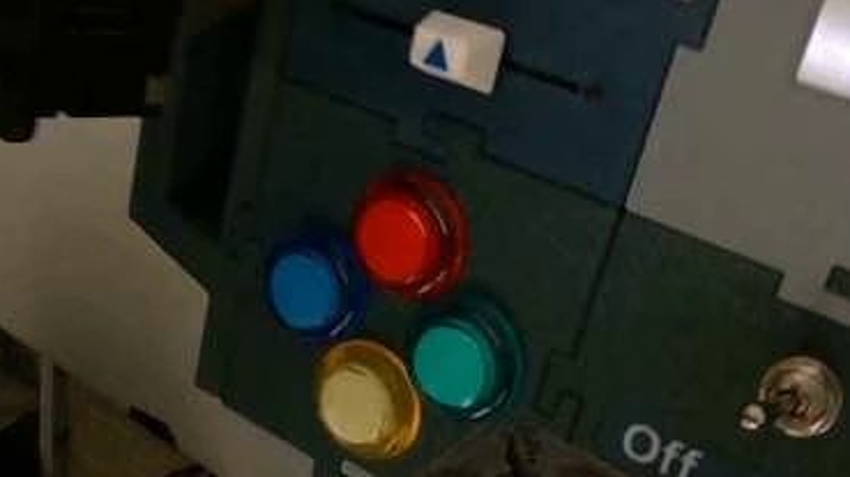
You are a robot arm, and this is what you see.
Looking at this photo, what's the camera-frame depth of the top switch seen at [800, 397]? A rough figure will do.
approximately 20 cm
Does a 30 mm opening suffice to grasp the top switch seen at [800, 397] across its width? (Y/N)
Y
